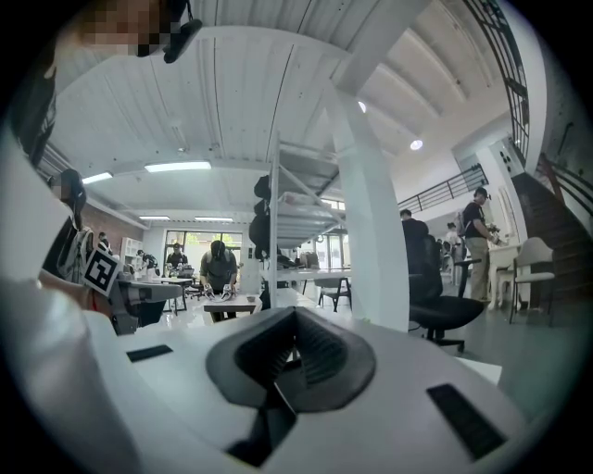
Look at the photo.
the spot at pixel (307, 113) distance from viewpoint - 1.4 m
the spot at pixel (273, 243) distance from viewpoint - 0.7 m
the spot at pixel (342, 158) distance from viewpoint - 0.9 m
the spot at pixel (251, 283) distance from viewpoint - 4.6 m
